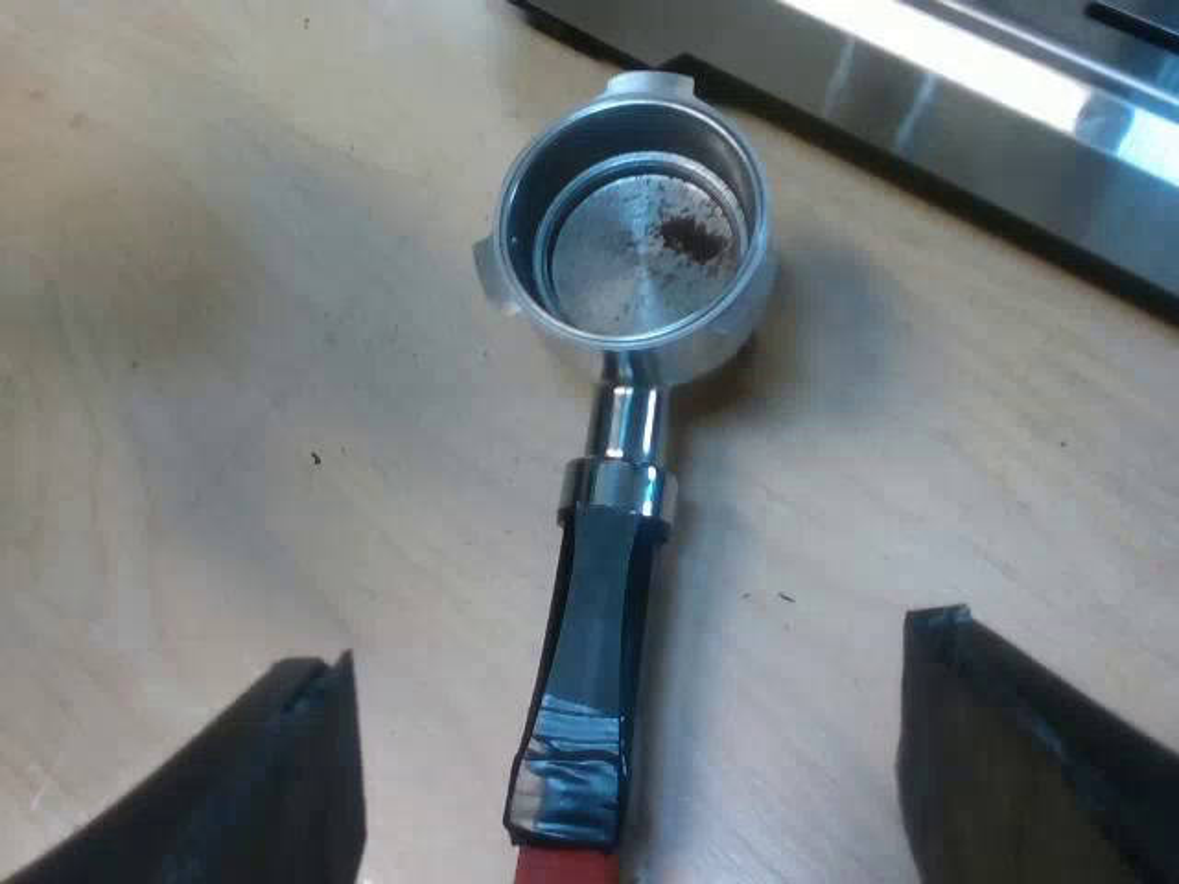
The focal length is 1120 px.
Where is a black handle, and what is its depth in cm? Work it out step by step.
Pixel: (571, 768)
Opposite edges: (559, 845), (614, 511)
Size in pixels = √((614 − 559)² + (845 − 511)²) = 338 px
Real size ≈ 6.9 cm
Distance from the camera = focal length × real size / size in pixels = 1120 × 6.9 / 338 = 22.9 cm
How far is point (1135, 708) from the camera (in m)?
0.245
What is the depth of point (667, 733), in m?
0.259
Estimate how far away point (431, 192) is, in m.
0.328
